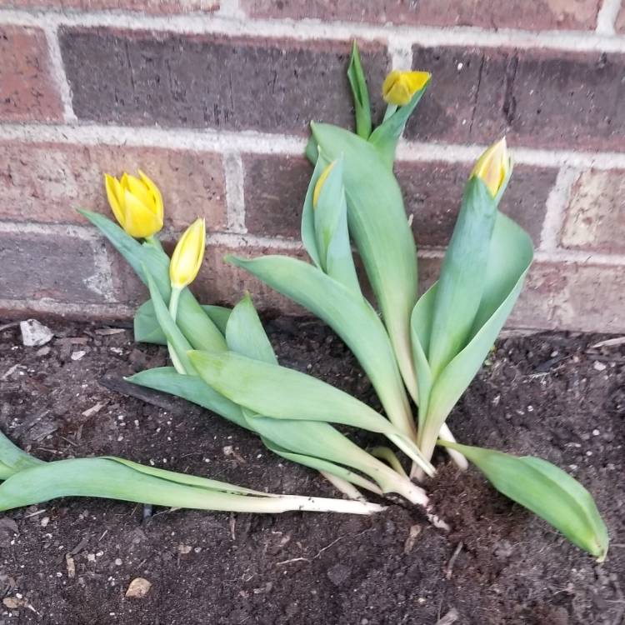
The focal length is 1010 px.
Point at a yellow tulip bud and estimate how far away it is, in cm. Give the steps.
Pixel: (187, 255)
Opposite edges: (176, 288), (201, 218)
Apparent span = sqrt((201 - 176)**2 + (288 - 218)**2) = 74 px
Physical span ~ 4.3 cm
Distance from the camera = focal length * physical span / apparent span = 1010 * 4.3 / 74 = 58.7 cm
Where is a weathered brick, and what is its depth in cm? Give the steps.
Pixel: (212, 78)
Opposite edges: (67, 73), (380, 83)
Apparent span = sqrt((380 - 67)**2 + (83 - 73)**2) = 313 px
Physical span ~ 18.4 cm
Distance from the camera = focal length * physical span / apparent span = 1010 * 18.4 / 313 = 59.4 cm
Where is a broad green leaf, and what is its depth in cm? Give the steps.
Pixel: (378, 233)
Opposite edges: (346, 131), (416, 393)
Apparent span = sqrt((416 - 346)**2 + (393 - 131)**2) = 271 px
Physical span ~ 15.9 cm
Distance from the camera = focal length * physical span / apparent span = 1010 * 15.9 / 271 = 59.3 cm
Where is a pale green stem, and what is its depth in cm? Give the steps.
Pixel: (173, 315)
Opposite edges: (173, 287), (178, 372)
Apparent span = sqrt((178 - 173)**2 + (372 - 287)**2) = 85 px
Physical span ~ 5.1 cm
Distance from the camera = focal length * physical span / apparent span = 1010 * 5.1 / 85 = 60.6 cm
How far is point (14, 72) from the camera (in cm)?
60.1
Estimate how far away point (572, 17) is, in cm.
56.0
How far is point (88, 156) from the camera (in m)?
0.63
